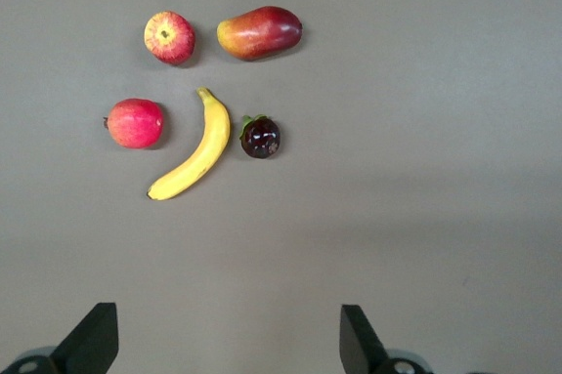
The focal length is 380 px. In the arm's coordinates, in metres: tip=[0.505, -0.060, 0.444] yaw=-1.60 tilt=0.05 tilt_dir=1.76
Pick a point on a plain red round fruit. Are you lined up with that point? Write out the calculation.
Plain red round fruit: at (135, 121)
Spot straight below the gripper: (259, 193)
Error right in the image ≈ -0.171 m
Error up in the image ≈ 0.113 m
Image right, in the arm's axes = (cos(yaw), sin(yaw)) = (cos(-1.60), sin(-1.60)) = (-0.029, -1.000)
Image up, in the arm's axes = (-sin(yaw), cos(yaw)) = (1.000, -0.029)
Move = error right × image right + error up × image up = -0.171 × (-0.029, -1.000) + 0.113 × (1.000, -0.029) = (0.118, 0.168) m
Target = tip + move = (0.505, -0.060) + (0.118, 0.168) = (0.623, 0.108) m
Length of the move = √(0.118² + 0.168²) = 0.205 m
Lined up (within 0.02 m)? 0.205 ≥ 0.02, so no
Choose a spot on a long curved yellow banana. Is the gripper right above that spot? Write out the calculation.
Long curved yellow banana: at (181, 178)
Spot straight below the gripper: (259, 193)
Error right in the image ≈ -0.118 m
Error up in the image ≈ 0.029 m
Image right, in the arm's axes = (cos(yaw), sin(yaw)) = (cos(-1.60), sin(-1.60)) = (-0.029, -1.000)
Image up, in the arm's axes = (-sin(yaw), cos(yaw)) = (1.000, -0.029)
Move = error right × image right + error up × image up = -0.118 × (-0.029, -1.000) + 0.029 × (1.000, -0.029) = (0.032, 0.117) m
Target = tip + move = (0.505, -0.060) + (0.032, 0.117) = (0.537, 0.057) m
Length of the move = √(0.032² + 0.117²) = 0.121 m
Lined up (within 0.02 m)? 0.121 ≥ 0.02, so no
